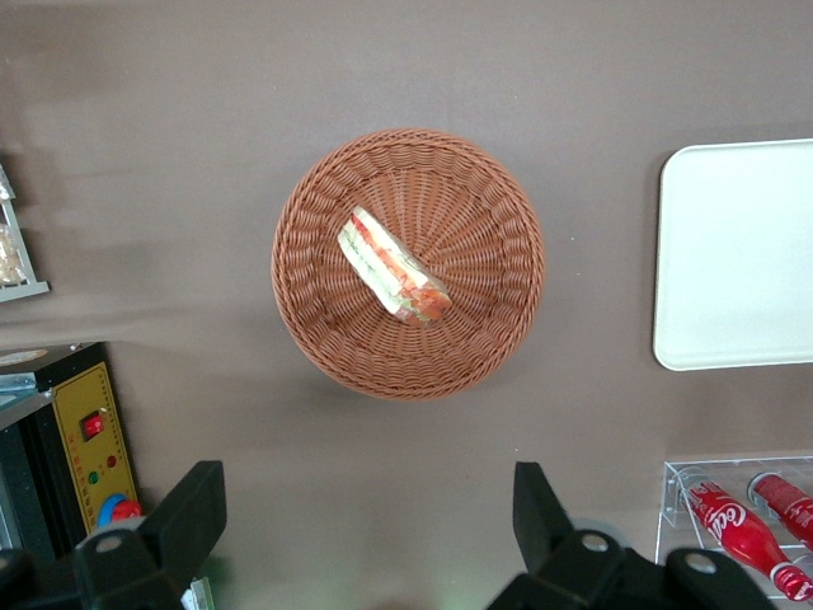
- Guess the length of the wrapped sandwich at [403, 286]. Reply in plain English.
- 5.7 in.
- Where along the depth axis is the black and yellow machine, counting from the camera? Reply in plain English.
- Maybe 20.0 in.
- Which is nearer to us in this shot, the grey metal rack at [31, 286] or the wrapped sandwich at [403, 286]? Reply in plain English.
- Looks like the wrapped sandwich.
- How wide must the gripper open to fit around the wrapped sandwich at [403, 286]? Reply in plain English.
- Somewhere near 2.0 in.
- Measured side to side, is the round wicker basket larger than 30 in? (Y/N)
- N
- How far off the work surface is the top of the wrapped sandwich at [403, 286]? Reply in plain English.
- It reaches 5.1 in.
